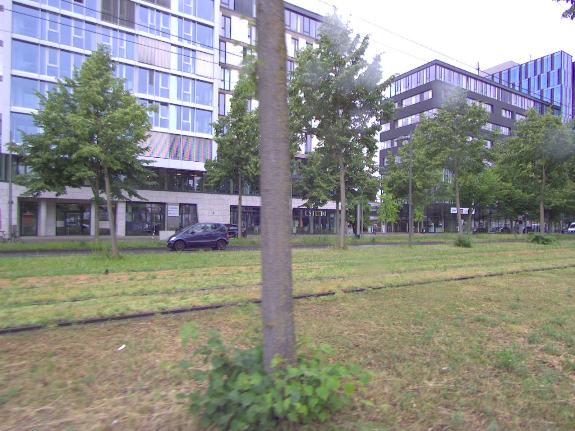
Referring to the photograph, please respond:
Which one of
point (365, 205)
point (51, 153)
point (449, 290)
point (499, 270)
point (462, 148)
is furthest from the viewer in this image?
point (365, 205)

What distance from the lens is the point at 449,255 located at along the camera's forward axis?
48.1ft

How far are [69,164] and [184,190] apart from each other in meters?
17.6

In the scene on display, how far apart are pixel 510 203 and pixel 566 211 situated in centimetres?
1387

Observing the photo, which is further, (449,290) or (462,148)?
(462,148)

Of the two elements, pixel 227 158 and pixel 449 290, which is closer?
pixel 449 290

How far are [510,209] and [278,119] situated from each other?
171ft

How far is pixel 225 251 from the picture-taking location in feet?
47.1

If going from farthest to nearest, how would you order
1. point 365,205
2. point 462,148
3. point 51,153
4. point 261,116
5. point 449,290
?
point 365,205
point 462,148
point 51,153
point 449,290
point 261,116

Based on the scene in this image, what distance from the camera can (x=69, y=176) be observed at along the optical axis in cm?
2101

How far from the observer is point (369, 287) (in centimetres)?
733

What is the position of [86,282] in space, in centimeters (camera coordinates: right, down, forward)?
(-407, 131, 704)

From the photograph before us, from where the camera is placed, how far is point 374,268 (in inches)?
395

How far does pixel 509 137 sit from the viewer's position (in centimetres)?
2768

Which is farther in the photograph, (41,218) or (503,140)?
(41,218)

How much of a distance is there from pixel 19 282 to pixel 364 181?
1057 inches

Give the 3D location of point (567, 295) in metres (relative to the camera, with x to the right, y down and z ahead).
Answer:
(5.28, 1.46, 6.81)

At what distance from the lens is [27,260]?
10157 mm

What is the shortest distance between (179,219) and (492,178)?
35602mm

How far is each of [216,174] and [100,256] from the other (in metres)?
16.1

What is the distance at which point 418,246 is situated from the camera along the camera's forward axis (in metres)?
18.3

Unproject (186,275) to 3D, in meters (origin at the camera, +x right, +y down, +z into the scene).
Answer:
(-2.39, 1.36, 8.29)

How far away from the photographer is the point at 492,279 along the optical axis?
8.60 m
